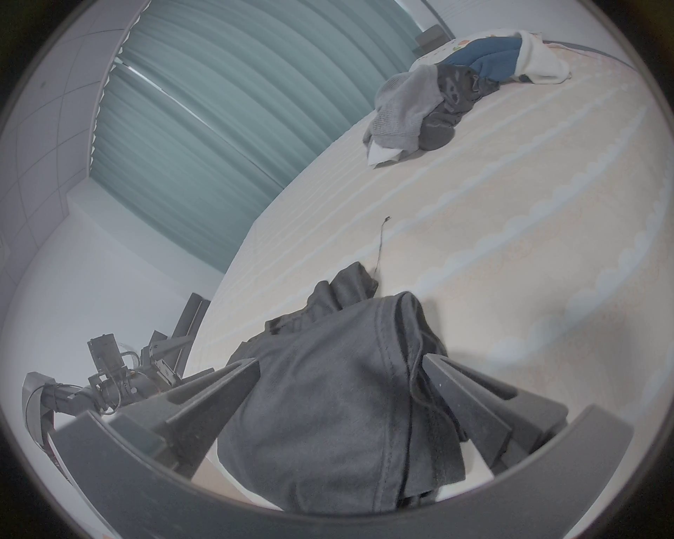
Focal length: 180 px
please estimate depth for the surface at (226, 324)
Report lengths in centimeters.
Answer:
48.0 centimeters
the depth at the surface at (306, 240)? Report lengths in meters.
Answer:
0.371 meters
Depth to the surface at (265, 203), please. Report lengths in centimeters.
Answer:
161.5 centimeters
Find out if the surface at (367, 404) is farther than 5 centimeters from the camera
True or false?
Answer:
True
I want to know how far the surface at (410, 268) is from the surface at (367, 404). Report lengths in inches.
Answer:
4.6 inches
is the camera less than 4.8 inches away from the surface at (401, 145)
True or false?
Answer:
False
